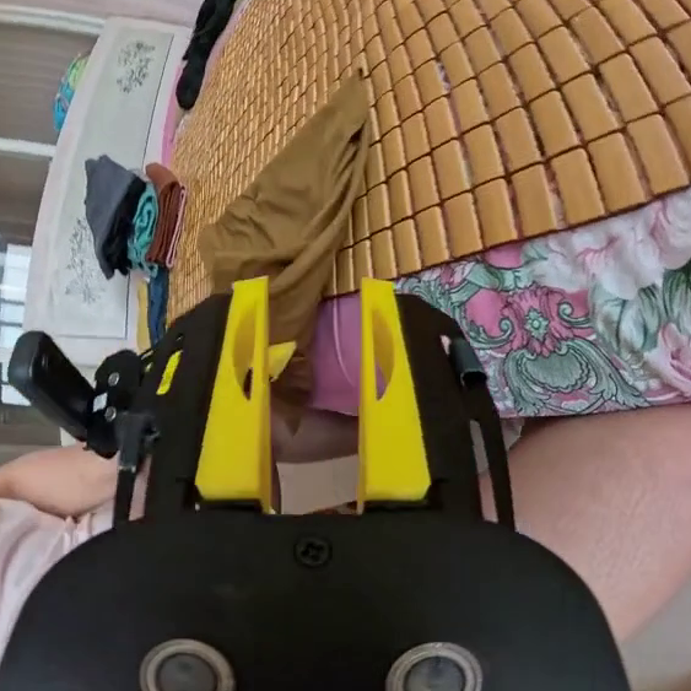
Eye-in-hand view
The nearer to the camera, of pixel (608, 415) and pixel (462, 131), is pixel (608, 415).
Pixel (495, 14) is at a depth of 155 mm.
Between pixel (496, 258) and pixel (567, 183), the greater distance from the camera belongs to pixel (496, 258).
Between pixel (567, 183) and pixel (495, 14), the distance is 144 mm.
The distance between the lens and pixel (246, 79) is 532 mm.
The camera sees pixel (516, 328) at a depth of 189 mm.
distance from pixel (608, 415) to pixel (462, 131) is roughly 201 mm
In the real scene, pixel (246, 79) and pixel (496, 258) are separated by 652 mm, point to point.
